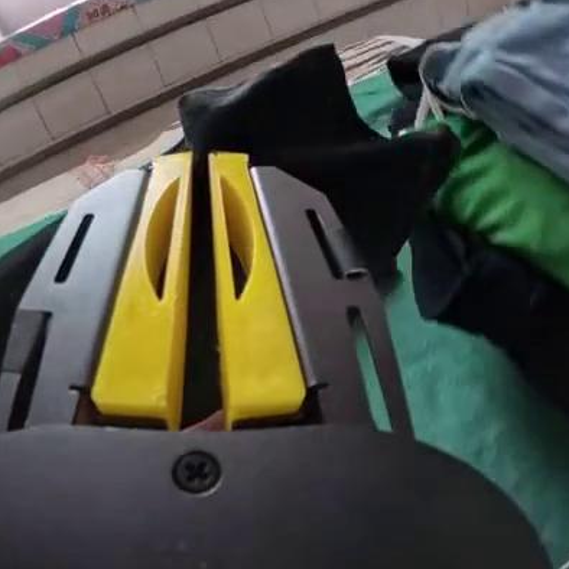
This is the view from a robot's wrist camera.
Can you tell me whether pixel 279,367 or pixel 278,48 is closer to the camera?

pixel 279,367

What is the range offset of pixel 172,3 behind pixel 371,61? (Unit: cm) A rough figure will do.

36

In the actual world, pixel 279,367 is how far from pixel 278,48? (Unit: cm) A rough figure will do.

214

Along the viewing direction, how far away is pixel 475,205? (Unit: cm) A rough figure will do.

40

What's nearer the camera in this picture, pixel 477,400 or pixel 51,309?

pixel 51,309

